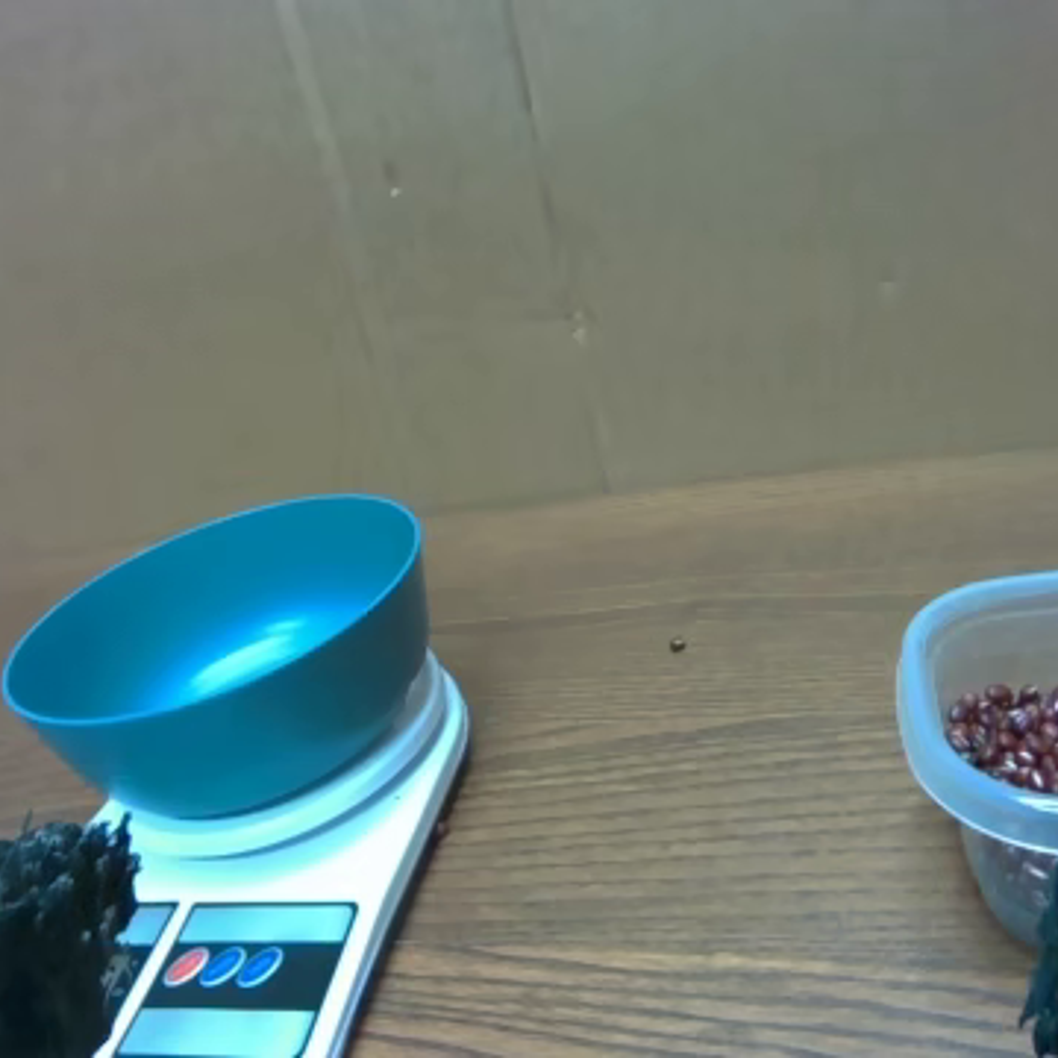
**Suppose the right side of the image were blacked out. Would the blue bowl near (271, 680) be hidden?**
no

**If the blue bowl near (271, 680) slid sideways at a constant speed, which way, left or right, would get it out of the photo later?**
right

